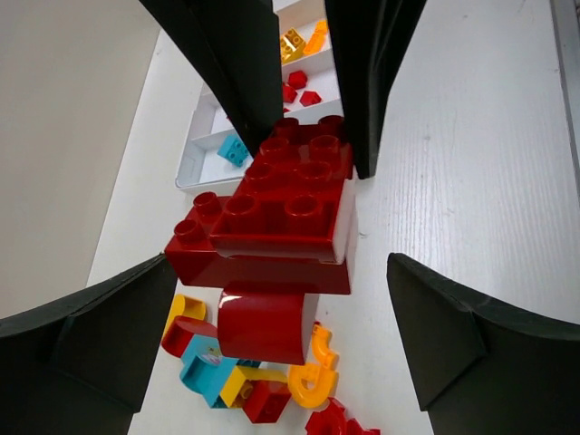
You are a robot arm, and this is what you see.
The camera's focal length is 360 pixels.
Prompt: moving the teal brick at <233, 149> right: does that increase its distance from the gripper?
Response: No.

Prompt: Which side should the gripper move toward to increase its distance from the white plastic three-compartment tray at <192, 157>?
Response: Right.

